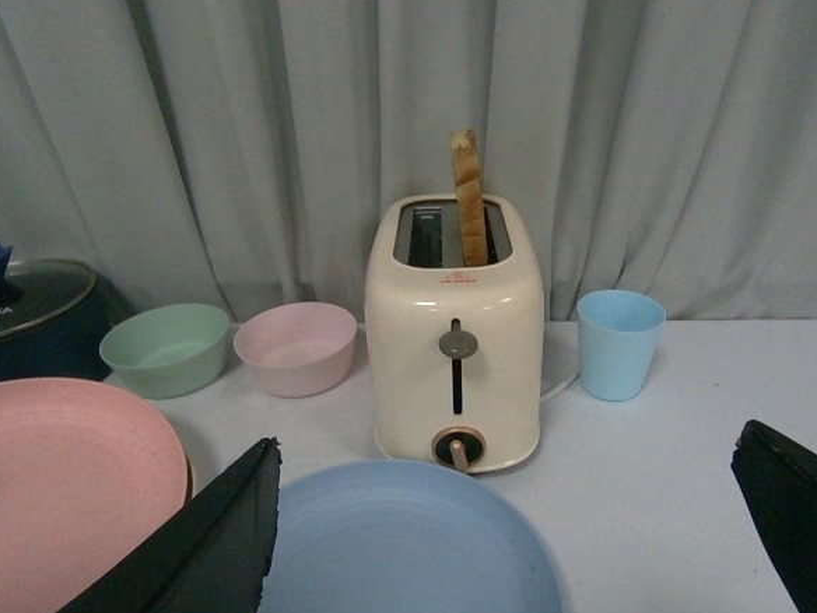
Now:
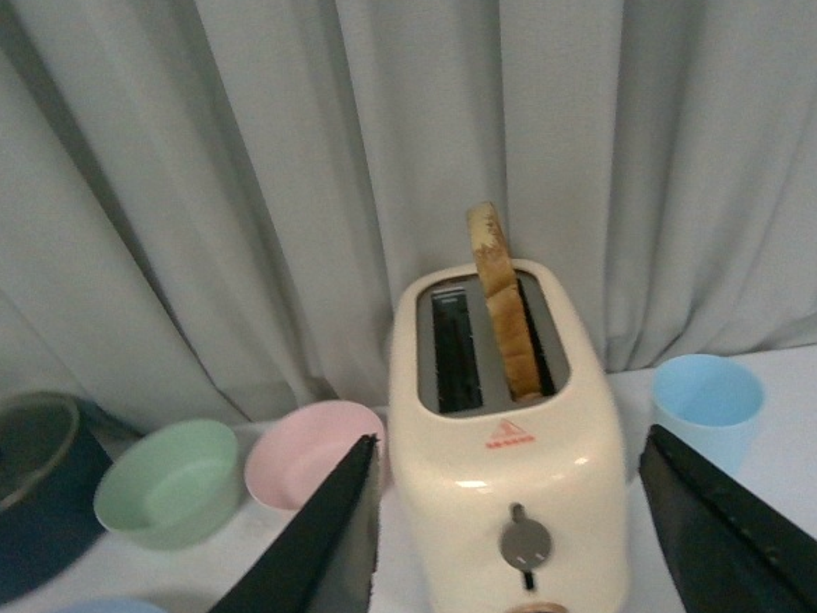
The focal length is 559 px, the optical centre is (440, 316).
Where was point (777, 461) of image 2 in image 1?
[675, 390]
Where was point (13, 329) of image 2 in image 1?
[56, 194]
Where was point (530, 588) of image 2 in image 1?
[458, 405]
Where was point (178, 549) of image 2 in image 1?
[163, 400]
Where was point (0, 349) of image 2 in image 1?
[39, 211]
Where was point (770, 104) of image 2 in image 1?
[691, 93]
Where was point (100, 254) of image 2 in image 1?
[148, 133]
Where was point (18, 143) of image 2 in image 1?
[108, 27]
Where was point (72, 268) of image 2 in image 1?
[122, 142]
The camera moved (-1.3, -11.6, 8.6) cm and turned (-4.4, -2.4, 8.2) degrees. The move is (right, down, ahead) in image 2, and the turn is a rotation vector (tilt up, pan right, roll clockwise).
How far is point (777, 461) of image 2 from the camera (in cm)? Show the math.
Same point in image 1: (675, 390)
Lens distortion: small
With the camera's turn undone = (675, 390) rotated by (4.4, 2.4, -8.2) degrees = (707, 311)
Parallax in y = 311 − 461 = -150 px
Pixels from centre = 311 − 316 = -5 px
Depth = (focal length × move down − pixels from centre × move ahead) ÷ parallax = (559 × (-11.6) − (-5) × 8.6) ÷ (-150) = (-6484.4 − (-43)) ÷ (-150) = -6441.4 ÷ (-150) = 42.9 cm
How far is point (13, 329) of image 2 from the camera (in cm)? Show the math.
Same point in image 1: (56, 194)
Lens distortion: small
With the camera's turn undone = (56, 194) rotated by (4.4, 2.4, -8.2) degrees = (68, 207)
Parallax in y = 207 − 329 = -122 px
Pixels from centre = 207 − 316 = -109 px
Depth = (focal length × move down − pixels from centre × move ahead) ÷ parallax = (559 × (-11.6) − (-109) × 8.6) ÷ (-122) = (-6484.4 − (-937.4)) ÷ (-122) = -5547 ÷ (-122) = 45.5 cm
